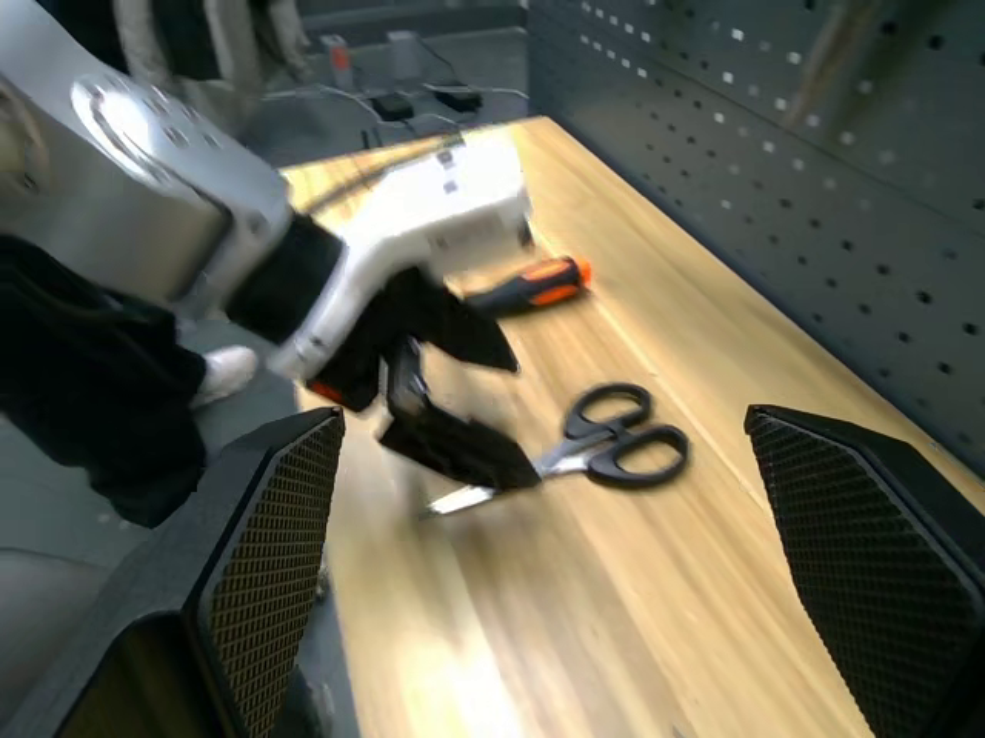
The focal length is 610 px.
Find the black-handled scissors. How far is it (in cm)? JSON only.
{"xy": [579, 454], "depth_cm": 30.4}
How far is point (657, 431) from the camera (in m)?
0.31
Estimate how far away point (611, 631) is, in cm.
24.2
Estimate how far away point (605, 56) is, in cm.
48.3
